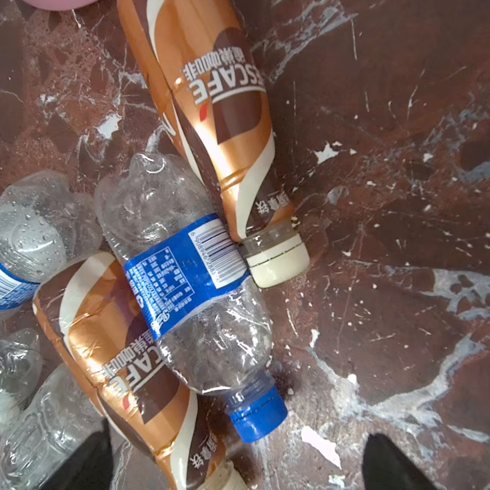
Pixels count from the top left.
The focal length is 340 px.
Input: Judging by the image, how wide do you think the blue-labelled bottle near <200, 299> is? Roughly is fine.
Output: 0.06 metres.
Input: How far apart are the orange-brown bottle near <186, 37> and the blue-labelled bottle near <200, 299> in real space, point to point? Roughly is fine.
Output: 0.12 metres.
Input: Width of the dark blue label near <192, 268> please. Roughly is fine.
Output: 0.04 metres.
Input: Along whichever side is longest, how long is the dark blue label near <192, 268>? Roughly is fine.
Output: 0.06 metres.
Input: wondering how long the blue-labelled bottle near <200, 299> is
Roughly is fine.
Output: 0.15 metres.
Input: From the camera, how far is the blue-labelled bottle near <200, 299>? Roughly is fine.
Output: 0.19 metres.
